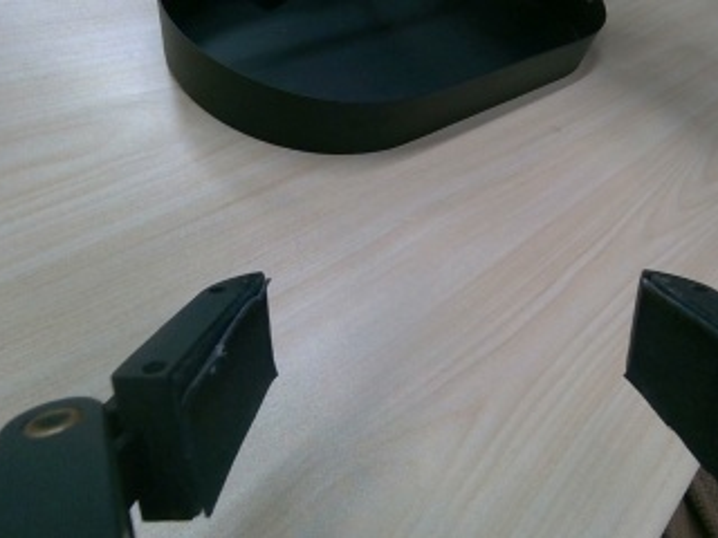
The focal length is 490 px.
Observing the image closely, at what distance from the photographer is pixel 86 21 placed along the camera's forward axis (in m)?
0.246

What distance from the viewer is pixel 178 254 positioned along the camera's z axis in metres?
0.182

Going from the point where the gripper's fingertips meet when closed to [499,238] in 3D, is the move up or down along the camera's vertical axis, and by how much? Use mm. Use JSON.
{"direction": "up", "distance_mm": 21}

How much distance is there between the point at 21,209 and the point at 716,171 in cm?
35.6

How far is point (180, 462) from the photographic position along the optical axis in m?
0.070

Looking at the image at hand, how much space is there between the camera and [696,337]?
7.3 centimetres

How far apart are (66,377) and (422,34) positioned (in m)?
0.263

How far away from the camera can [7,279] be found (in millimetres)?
166

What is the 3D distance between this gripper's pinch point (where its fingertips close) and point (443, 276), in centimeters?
8.7

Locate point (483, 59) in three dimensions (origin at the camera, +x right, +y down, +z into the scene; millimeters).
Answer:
(78, -131, 297)

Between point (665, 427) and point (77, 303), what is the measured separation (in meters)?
0.213

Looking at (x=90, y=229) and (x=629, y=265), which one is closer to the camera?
(x=90, y=229)

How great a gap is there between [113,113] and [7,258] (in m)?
0.078

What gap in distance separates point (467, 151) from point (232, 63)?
0.125 meters

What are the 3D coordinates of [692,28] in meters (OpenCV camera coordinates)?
(0.297, -0.215, 0.405)

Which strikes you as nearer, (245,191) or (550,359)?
(550,359)

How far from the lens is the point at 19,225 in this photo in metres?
0.178

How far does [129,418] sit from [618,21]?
1.484 feet

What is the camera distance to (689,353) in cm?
7.5

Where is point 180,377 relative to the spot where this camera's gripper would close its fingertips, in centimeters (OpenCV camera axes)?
(-4.4, 0.7, -4.4)

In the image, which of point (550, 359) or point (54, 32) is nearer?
point (550, 359)

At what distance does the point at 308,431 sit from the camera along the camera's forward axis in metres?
0.154

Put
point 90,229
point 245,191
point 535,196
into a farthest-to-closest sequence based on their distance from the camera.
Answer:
point 535,196 → point 245,191 → point 90,229

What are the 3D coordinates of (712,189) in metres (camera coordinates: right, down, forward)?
(0.210, -0.048, 0.270)

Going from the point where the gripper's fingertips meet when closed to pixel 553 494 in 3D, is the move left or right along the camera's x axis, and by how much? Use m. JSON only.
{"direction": "right", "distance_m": 0.044}

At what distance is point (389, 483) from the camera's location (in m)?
0.149

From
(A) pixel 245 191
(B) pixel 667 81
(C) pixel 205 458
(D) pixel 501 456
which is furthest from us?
(B) pixel 667 81
